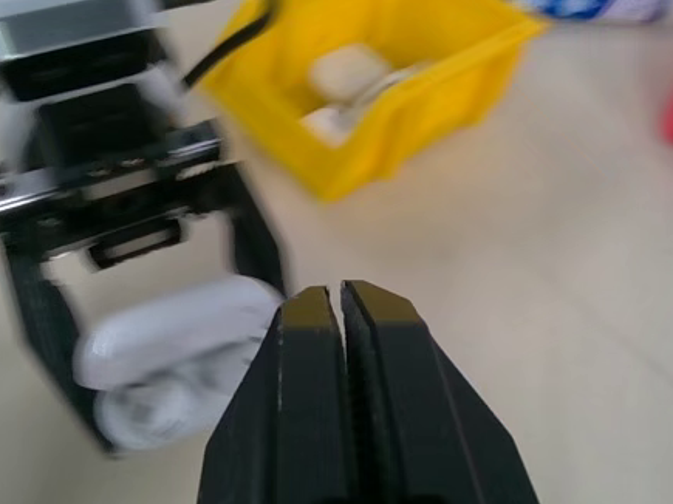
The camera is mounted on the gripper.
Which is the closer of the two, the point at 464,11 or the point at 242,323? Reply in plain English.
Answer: The nearer to the camera, of the point at 464,11 and the point at 242,323, is the point at 242,323.
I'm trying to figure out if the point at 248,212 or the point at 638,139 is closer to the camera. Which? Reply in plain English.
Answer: Weighing the point at 248,212 against the point at 638,139 for camera distance, the nearer is the point at 248,212.
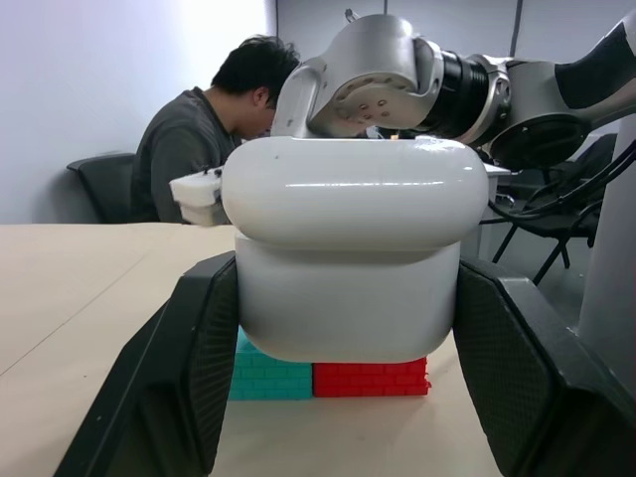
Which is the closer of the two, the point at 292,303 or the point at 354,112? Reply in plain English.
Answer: The nearer to the camera, of the point at 292,303 and the point at 354,112, is the point at 292,303.
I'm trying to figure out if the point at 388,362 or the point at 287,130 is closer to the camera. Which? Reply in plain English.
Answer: Weighing the point at 388,362 against the point at 287,130 for camera distance, the nearer is the point at 388,362.
